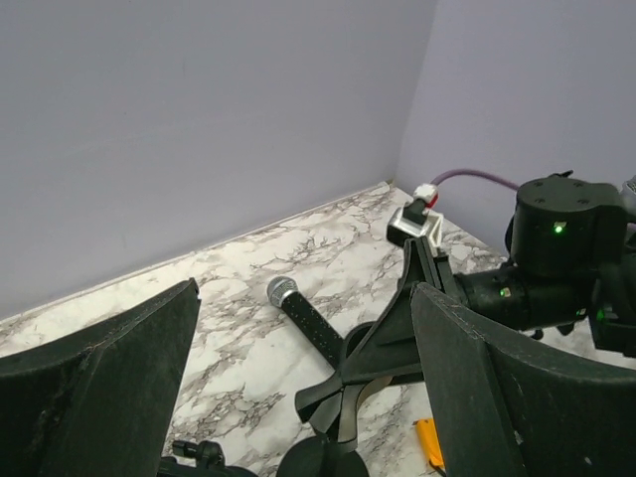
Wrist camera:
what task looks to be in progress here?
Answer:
Robot arm handling a microphone
Which one's nearer, the point at [120, 233] or the point at [468, 22]?
Answer:
the point at [120, 233]
What's the range from the camera to the point at [148, 332]? No need to be exact. Say it as you would aloud.
Answer:
one hundred six millimetres
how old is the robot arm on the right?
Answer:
The photo doesn't show the arm's age, so I can't tell.
Is the point at [480, 44] nearer to the camera than the black microphone at pixel [311, 324], or the other way round?
Answer:
the black microphone at pixel [311, 324]
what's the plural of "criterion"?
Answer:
Criteria
At what distance from the camera does the point at [229, 326] appear? No need to be exact. Say it as you would aloud.
Answer:
six hundred five millimetres
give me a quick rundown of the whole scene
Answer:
A black robot arm reaches in from the right, with its gripper at a black microphone with a silver head on a white marble-look surface. Dark gripper fingers fill the lower left and lower right of the view, and part of an orange-yellow object shows near the bottom. Plain grey walls are behind.
